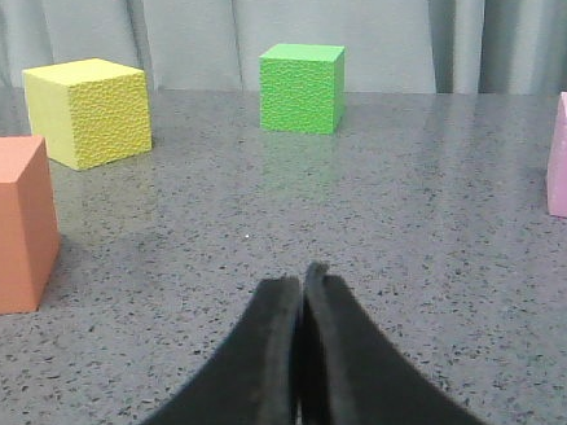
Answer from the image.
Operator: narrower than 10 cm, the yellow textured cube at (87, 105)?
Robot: Yes
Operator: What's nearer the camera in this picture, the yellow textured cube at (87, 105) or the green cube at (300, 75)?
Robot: The yellow textured cube is nearer the lens.
